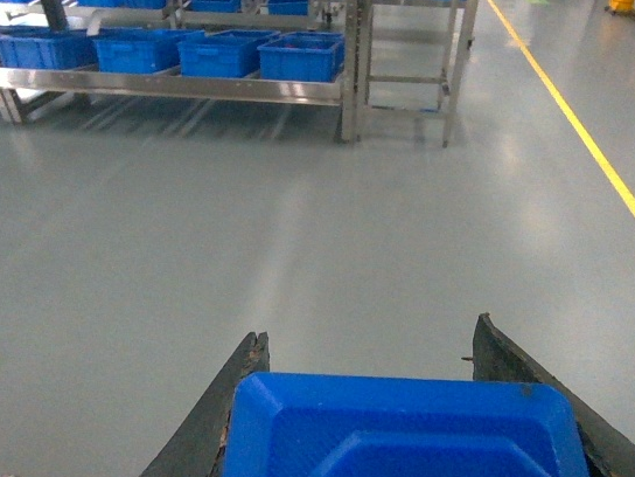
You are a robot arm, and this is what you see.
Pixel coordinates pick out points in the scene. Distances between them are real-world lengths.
Operator: From pixel (179, 48), how far is pixel (304, 68)? Roughly is fine. Don't use digits.
Robot: sixty-one centimetres
Operator: If I'm looking through this camera, how far away is pixel (363, 412)? Roughly is fine. Don't use digits.
Robot: six centimetres
Operator: Quick one: pixel (206, 429) nearer the lens than pixel (330, 53)? Answer yes or no.
Robot: yes
